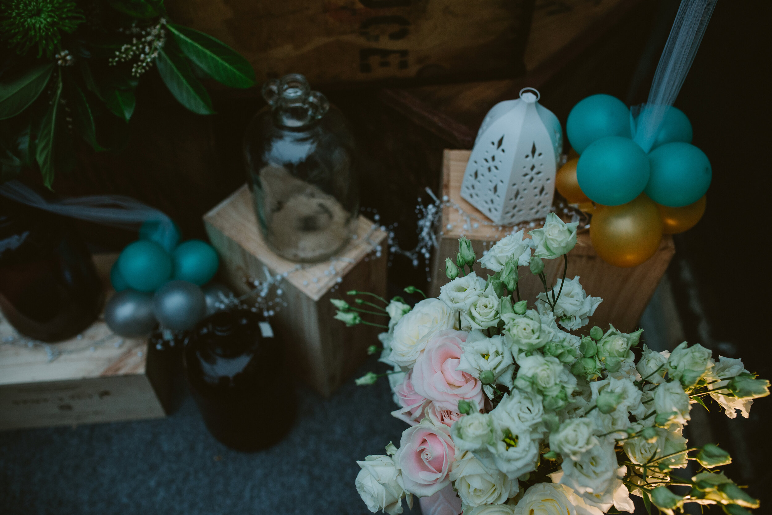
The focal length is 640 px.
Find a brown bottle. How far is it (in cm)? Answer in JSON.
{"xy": [239, 381], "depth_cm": 95.4}
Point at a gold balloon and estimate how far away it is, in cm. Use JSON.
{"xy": [626, 232], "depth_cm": 74.6}
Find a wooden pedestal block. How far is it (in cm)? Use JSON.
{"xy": [581, 259], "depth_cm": 85.1}
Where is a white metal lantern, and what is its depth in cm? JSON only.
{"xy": [515, 161], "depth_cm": 79.4}
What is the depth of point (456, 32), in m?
1.036
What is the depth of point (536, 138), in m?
0.781
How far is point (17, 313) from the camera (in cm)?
100.6
